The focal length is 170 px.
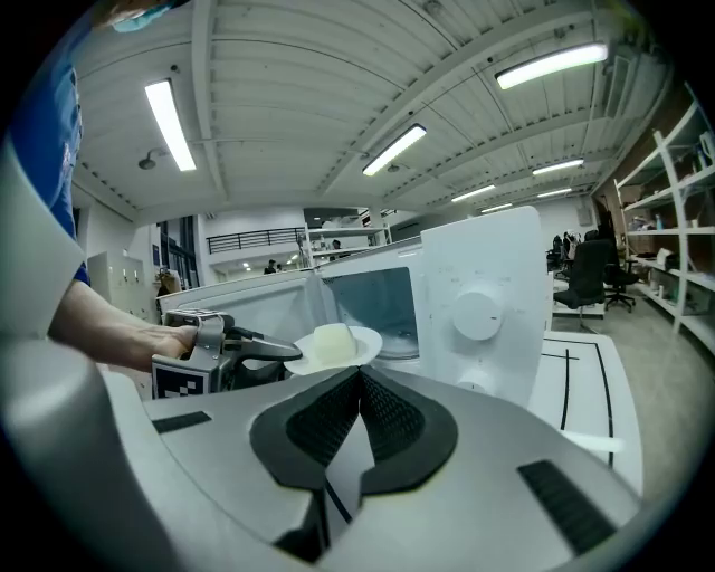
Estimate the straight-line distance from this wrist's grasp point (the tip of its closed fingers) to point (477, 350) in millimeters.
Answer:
103

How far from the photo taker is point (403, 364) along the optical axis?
0.285 metres

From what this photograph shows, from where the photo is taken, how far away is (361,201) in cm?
400.3

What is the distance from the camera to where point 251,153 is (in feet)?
5.819

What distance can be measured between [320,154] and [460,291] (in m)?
3.034

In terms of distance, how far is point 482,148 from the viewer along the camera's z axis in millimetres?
2148

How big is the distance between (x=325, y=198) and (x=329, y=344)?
12.874 feet

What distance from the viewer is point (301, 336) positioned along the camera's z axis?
39.9 centimetres

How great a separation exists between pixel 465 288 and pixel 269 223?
315.37 inches

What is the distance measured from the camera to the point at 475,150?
2.258 metres

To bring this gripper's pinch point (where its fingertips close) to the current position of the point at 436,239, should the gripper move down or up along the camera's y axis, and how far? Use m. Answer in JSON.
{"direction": "up", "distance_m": 0.091}

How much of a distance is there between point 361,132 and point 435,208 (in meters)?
3.439

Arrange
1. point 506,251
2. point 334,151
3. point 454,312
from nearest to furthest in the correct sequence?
1. point 506,251
2. point 454,312
3. point 334,151

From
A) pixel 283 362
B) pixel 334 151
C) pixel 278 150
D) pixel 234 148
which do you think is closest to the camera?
pixel 283 362

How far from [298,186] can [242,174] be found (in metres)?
1.139

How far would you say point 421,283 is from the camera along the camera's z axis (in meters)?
0.192

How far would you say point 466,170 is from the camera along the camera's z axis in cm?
298.4

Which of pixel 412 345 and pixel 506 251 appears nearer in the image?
pixel 506 251

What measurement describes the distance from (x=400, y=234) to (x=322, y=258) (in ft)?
9.475

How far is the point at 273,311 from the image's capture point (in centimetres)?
35.5

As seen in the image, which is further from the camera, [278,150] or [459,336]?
[278,150]

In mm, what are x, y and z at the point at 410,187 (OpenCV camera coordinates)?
(1208, -2350, 3666)

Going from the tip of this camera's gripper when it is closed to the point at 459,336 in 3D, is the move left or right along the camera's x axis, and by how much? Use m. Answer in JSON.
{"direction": "right", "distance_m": 0.092}

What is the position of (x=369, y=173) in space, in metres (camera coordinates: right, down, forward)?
(0.138, -1.773, 2.422)

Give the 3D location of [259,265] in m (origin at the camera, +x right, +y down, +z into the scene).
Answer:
(-4.475, -0.840, 6.822)

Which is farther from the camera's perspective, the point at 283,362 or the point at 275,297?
the point at 275,297

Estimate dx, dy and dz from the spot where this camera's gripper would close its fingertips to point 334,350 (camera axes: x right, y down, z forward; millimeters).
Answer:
(-30, 40, 120)
